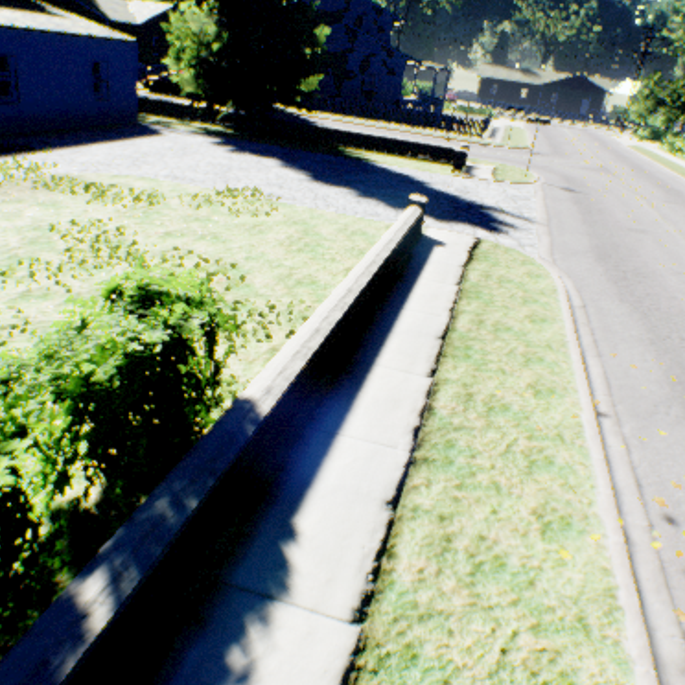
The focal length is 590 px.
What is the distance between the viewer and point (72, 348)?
4.69 meters

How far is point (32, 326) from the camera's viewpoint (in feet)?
26.6

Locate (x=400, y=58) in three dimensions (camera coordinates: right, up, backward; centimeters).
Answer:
(473, 2300, -4616)

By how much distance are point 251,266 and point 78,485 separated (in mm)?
6489

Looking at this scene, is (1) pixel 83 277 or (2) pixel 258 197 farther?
(2) pixel 258 197

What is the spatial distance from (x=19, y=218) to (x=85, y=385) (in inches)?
394

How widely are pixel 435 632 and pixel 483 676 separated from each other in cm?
43

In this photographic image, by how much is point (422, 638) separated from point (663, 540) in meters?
2.90

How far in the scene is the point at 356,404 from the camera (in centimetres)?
711

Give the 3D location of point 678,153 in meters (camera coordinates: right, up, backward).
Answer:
(28.17, 15.88, -47.61)

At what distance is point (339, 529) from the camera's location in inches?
206

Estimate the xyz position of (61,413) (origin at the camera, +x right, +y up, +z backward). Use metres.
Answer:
(-2.34, -0.58, -5.06)

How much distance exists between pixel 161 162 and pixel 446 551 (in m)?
17.5

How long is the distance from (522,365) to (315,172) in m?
14.7

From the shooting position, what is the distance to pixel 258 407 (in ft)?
18.0

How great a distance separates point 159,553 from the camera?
3922 millimetres

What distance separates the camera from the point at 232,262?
37.4 feet

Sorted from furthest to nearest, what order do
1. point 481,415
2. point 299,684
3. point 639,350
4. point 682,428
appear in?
point 639,350
point 682,428
point 481,415
point 299,684

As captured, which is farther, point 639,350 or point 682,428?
point 639,350

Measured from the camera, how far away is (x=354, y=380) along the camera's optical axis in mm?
7624

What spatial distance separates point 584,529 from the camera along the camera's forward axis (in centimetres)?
557

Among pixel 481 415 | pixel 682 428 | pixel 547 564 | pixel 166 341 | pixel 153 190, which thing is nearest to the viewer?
pixel 166 341
